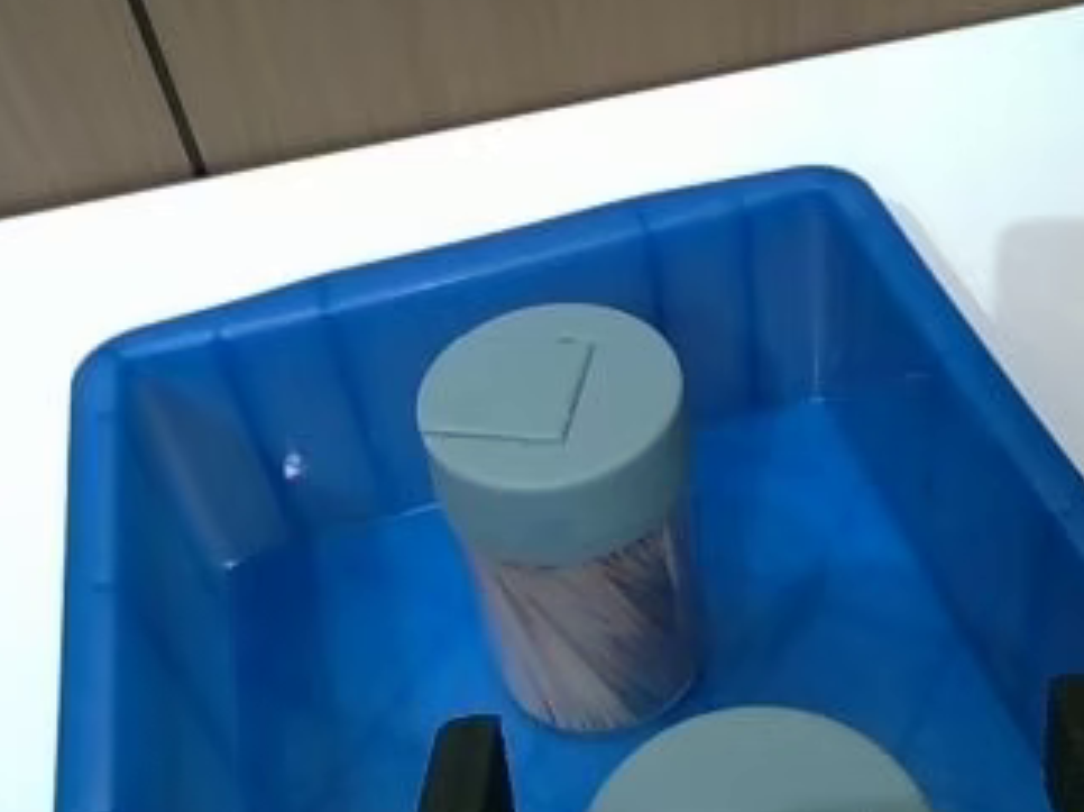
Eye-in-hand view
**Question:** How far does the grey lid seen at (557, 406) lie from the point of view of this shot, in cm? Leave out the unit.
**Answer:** 23.5

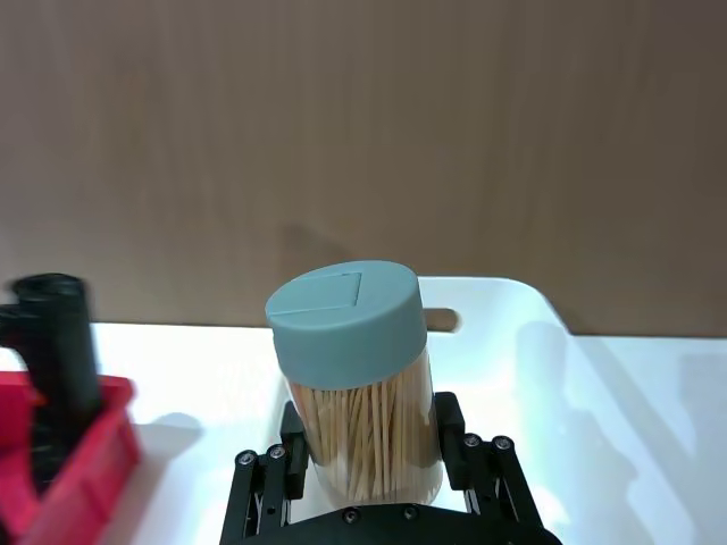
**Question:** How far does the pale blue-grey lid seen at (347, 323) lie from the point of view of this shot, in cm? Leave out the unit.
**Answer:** 11.1

